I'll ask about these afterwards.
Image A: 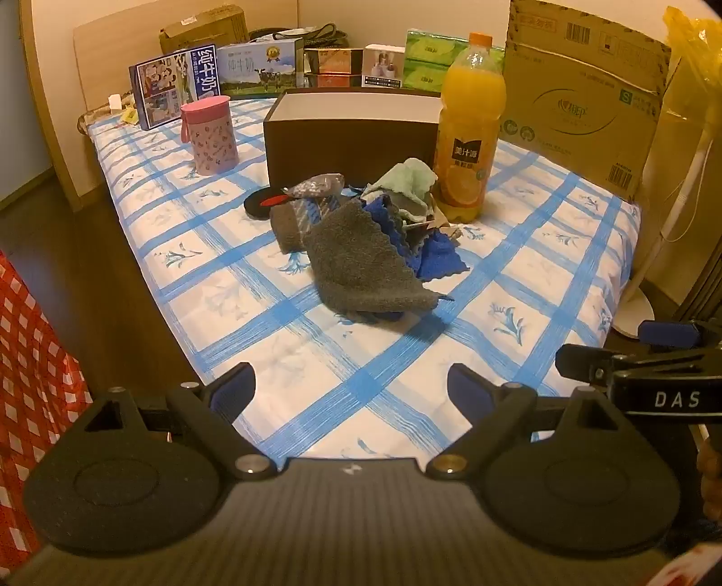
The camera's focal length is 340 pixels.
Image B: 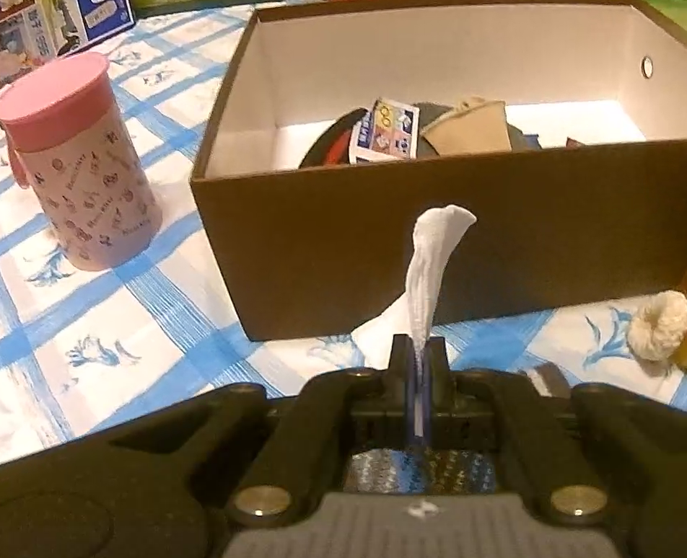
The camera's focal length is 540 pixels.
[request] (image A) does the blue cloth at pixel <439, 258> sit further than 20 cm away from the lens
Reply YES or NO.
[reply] YES.
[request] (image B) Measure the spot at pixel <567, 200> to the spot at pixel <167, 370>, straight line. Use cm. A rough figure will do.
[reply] Roughly 24 cm.
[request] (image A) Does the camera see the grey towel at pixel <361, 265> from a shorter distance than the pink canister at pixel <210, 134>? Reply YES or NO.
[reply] YES.
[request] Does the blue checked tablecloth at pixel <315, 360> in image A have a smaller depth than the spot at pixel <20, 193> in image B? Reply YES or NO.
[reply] YES.
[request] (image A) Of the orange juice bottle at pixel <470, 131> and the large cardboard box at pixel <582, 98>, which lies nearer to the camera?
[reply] The orange juice bottle.
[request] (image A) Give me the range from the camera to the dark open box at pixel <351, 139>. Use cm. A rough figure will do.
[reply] Roughly 46 cm.
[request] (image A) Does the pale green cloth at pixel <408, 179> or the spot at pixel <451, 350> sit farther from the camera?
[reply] The pale green cloth at pixel <408, 179>.
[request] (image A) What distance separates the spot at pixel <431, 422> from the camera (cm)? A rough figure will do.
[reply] Roughly 26 cm.
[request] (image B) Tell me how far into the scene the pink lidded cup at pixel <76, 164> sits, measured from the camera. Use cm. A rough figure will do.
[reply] Roughly 32 cm.
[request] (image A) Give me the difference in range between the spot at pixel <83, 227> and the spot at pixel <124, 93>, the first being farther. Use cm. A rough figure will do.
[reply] Roughly 18 cm.
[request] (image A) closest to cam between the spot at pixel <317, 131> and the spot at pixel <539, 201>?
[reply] The spot at pixel <317, 131>.
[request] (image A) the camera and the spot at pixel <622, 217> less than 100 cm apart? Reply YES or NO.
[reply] YES.
